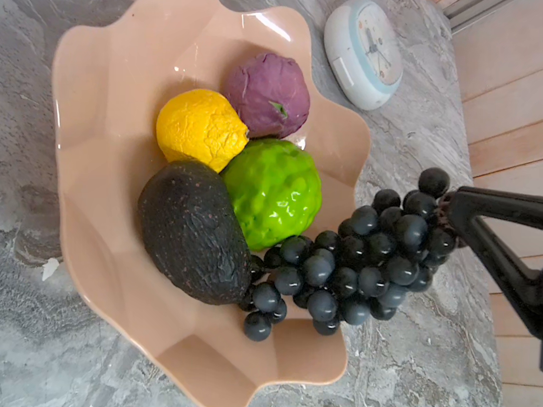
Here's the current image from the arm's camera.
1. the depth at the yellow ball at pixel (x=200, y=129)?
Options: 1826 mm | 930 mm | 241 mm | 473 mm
241 mm
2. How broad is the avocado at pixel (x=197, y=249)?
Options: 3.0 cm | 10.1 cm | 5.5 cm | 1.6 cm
5.5 cm
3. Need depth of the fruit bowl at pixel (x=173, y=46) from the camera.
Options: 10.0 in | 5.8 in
10.0 in
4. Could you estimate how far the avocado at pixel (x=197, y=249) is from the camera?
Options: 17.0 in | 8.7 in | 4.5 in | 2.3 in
8.7 in
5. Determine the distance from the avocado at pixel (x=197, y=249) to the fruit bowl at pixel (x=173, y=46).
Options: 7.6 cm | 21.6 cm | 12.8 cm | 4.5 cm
12.8 cm
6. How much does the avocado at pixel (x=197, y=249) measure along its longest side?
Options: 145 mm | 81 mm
81 mm
